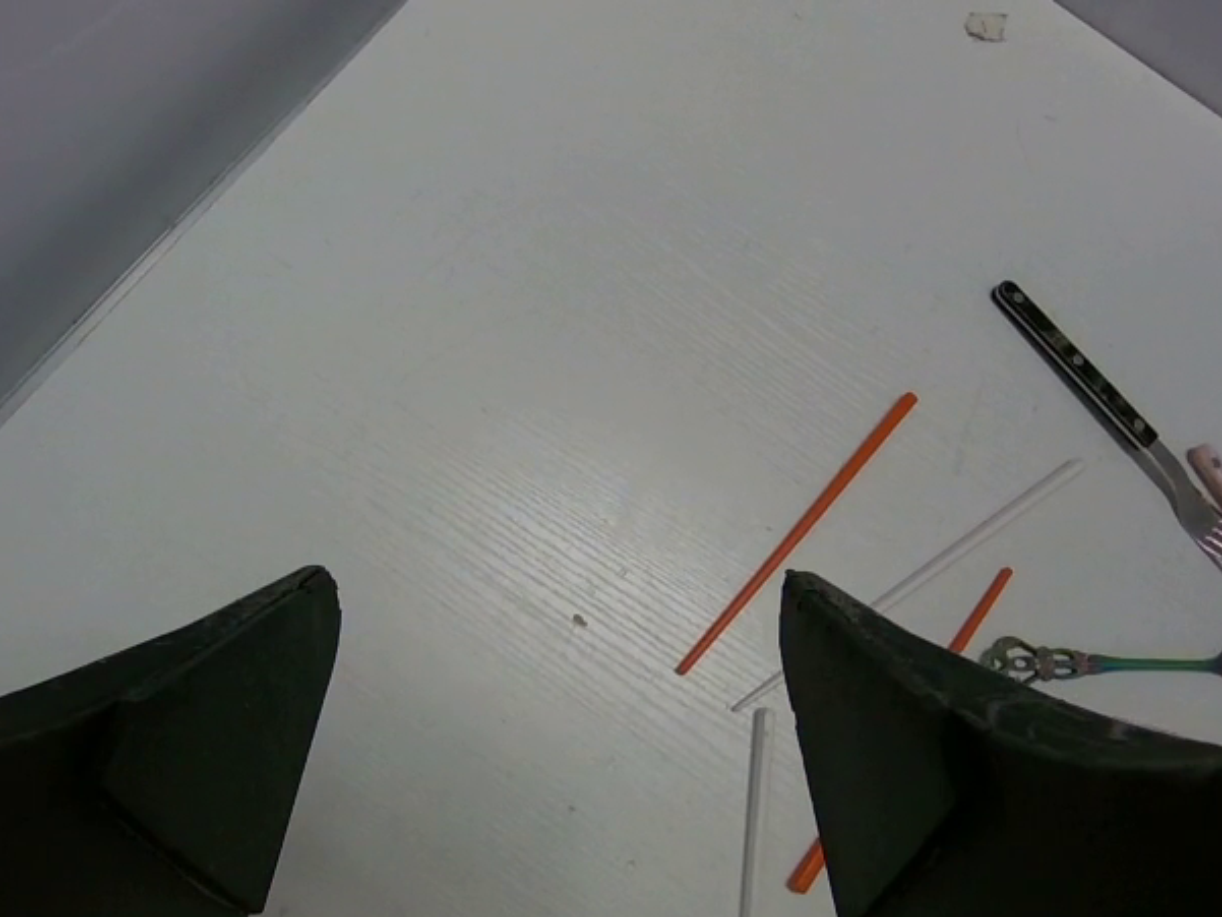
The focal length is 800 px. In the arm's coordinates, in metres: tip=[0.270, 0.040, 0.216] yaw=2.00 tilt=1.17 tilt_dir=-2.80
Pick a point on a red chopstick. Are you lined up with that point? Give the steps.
Red chopstick: pixel (905, 405)
Going straight down, the gripper lands at: (473, 662)
Offset right in the picture ≈ 0.213 m
Offset up in the picture ≈ 0.132 m
Picture right, in the arm's axes = (cos(yaw), sin(yaw)) = (cos(2.00), sin(2.00)) = (-0.416, 0.909)
Picture up, in the arm's axes = (-sin(yaw), cos(yaw)) = (-0.909, -0.416)
Move = offset right * picture right + offset up * picture up = 0.213 * (-0.416, 0.909) + 0.132 * (-0.909, -0.416) = (-0.209, 0.139) m
Goal = tip + move = (0.270, 0.040) + (-0.209, 0.139) = (0.061, 0.179) m
Length of the move = sqrt((-0.209)^2 + 0.139^2) = 0.251 m
Lined up (within 0.02 m)? 0.251 >= 0.02, so no
